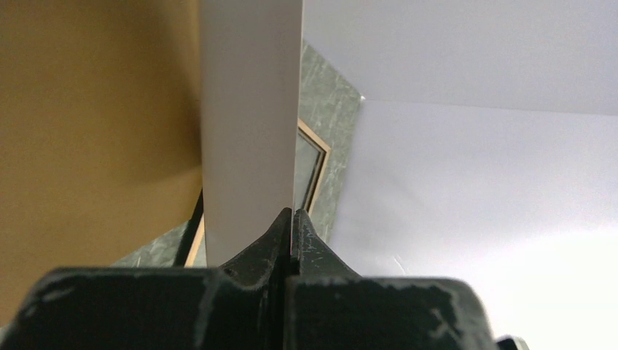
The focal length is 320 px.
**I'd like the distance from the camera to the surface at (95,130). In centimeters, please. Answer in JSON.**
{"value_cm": 34.5}

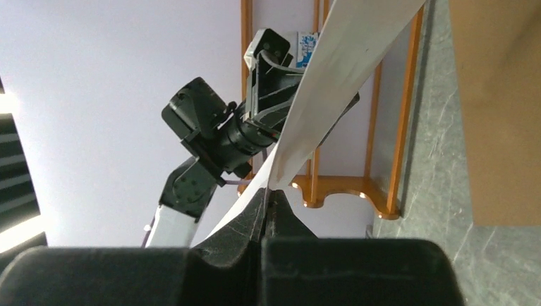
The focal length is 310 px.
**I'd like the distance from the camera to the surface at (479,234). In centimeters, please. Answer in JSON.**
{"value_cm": 32.3}

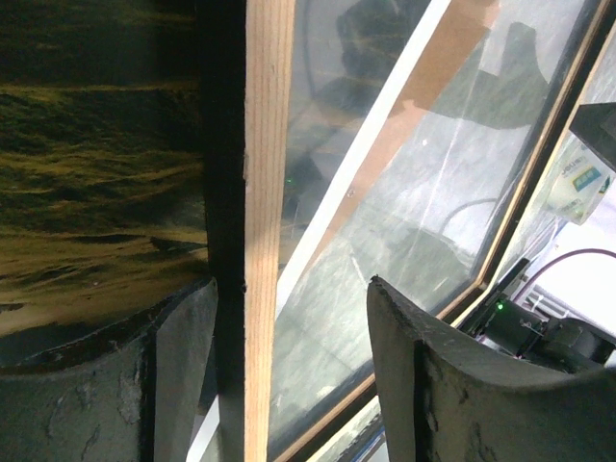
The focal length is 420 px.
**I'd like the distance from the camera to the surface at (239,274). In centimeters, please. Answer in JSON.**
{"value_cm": 14.3}

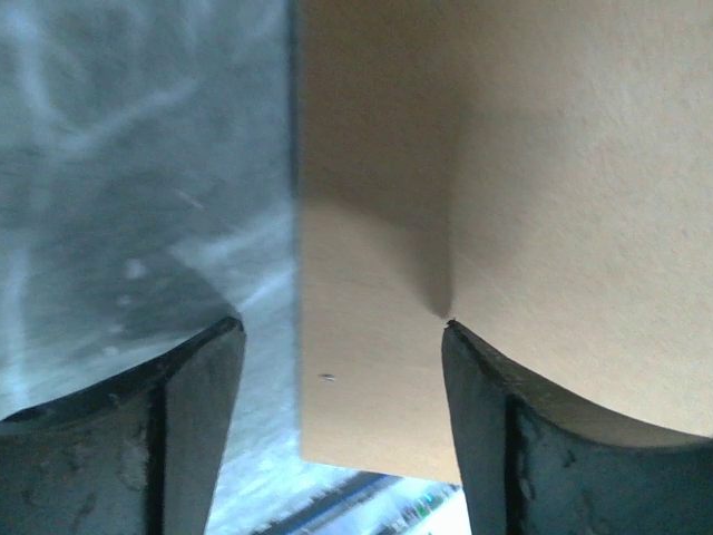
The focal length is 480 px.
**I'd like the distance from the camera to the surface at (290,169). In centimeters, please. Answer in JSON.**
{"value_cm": 11.6}

